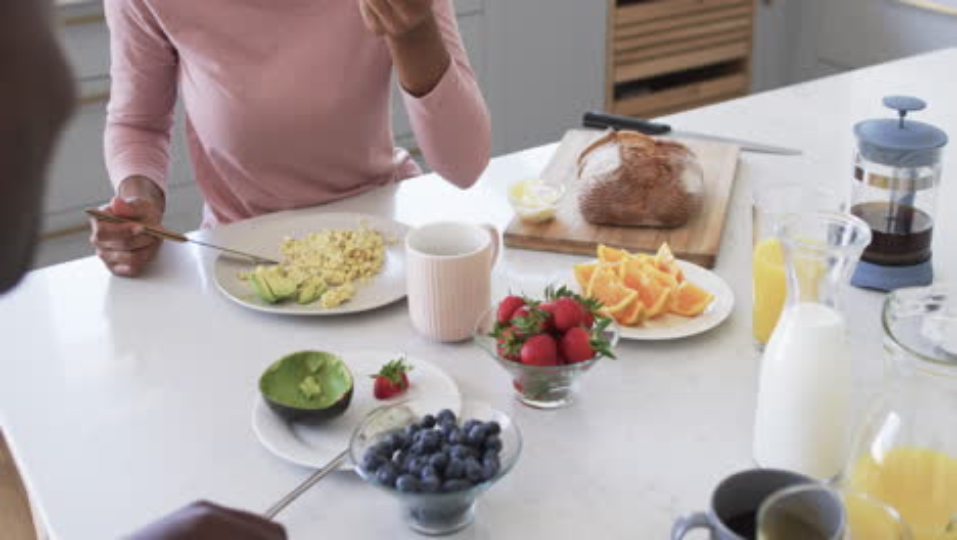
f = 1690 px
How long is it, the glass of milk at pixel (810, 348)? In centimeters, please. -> 24
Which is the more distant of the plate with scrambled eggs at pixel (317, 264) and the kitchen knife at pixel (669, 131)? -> kitchen knife
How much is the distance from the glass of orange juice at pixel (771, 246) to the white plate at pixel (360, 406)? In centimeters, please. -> 45
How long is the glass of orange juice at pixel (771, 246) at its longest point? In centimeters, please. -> 17
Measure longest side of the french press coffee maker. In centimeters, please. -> 21
